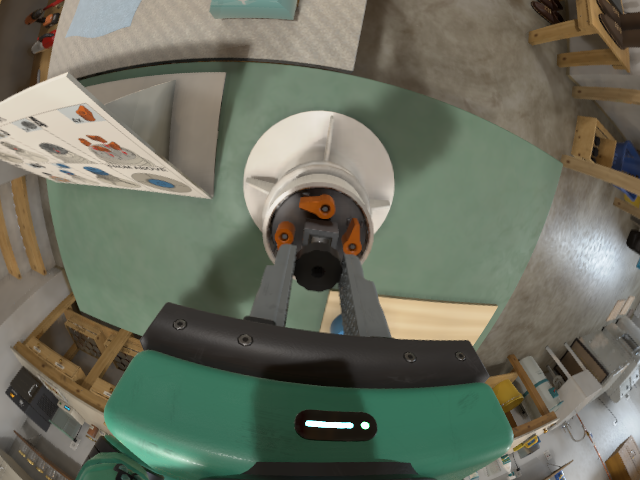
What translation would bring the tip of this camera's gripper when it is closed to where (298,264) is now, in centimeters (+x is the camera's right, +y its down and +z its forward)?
(-1.1, 0.0, -1.3)

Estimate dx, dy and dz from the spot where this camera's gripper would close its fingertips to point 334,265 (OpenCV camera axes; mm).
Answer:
(10, 1, -13)

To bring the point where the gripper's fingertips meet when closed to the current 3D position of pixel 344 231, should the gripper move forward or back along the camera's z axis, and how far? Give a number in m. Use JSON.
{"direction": "forward", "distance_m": 0.042}

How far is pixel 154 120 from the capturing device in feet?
0.884

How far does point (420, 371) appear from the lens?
0.215ft

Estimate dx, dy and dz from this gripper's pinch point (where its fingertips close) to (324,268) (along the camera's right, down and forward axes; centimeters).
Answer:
(0.4, 0.2, -1.2)

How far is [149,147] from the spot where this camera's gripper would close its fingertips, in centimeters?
17.5

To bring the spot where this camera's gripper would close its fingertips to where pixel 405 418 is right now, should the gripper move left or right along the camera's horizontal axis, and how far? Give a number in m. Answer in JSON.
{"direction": "right", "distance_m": 0.023}

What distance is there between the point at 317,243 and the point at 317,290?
30mm

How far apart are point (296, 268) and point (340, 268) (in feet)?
0.087

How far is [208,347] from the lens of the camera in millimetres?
61

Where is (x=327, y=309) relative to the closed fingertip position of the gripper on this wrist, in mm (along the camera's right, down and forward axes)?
(15, 111, 283)

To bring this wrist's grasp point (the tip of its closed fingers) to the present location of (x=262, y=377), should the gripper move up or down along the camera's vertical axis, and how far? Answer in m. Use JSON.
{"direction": "down", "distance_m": 0.021}

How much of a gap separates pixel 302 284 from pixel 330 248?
2.9 cm

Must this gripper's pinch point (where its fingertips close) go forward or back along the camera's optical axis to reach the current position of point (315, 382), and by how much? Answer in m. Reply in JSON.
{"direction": "back", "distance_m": 0.105}

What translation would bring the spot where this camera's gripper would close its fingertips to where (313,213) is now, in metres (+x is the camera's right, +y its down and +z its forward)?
(-0.004, -0.036, 0.036)

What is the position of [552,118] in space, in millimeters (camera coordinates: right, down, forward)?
(1470, -768, 992)

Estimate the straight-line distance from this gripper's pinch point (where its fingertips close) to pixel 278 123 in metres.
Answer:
0.239

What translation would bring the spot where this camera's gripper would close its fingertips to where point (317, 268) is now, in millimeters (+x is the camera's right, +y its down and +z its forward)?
(0, 4, 1)

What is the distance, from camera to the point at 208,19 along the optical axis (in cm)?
24.9
